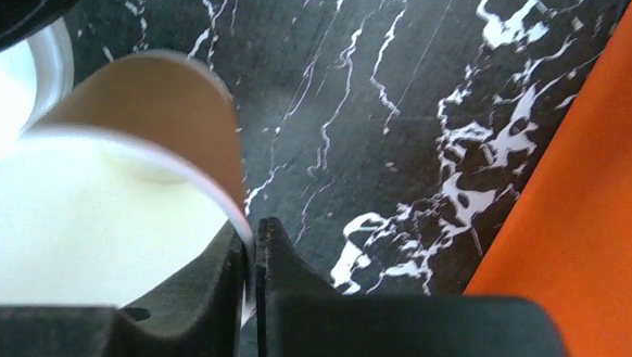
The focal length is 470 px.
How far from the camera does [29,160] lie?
0.130 meters

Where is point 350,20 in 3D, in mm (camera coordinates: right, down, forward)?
(13, -62, 185)

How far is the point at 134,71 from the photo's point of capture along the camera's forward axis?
0.161 meters

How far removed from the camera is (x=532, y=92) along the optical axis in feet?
0.678

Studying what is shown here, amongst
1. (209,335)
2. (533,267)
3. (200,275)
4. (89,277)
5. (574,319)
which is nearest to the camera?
(209,335)

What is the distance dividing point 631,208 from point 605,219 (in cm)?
1.2

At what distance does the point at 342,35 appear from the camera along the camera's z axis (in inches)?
7.41

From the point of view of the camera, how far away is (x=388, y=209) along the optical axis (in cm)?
23.6

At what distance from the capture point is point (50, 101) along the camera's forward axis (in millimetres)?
186

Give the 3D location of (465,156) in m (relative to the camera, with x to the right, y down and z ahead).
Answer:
(0.068, -0.010, 0.222)

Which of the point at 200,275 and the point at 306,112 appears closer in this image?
the point at 200,275

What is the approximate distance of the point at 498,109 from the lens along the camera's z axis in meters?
0.210

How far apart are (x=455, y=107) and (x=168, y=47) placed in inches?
4.87

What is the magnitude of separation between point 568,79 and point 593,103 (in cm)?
1.4

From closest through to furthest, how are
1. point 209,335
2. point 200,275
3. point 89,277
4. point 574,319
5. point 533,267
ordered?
point 209,335 < point 200,275 < point 89,277 < point 574,319 < point 533,267

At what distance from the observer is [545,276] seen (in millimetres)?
204

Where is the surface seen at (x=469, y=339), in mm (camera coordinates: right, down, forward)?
(10, 11, 33)

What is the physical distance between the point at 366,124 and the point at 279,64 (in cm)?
4.7

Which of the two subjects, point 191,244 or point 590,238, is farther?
point 590,238

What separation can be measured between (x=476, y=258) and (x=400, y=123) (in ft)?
0.305

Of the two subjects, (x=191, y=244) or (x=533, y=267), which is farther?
(x=533, y=267)

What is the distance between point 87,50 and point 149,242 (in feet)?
0.290

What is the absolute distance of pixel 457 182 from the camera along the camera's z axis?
0.229m
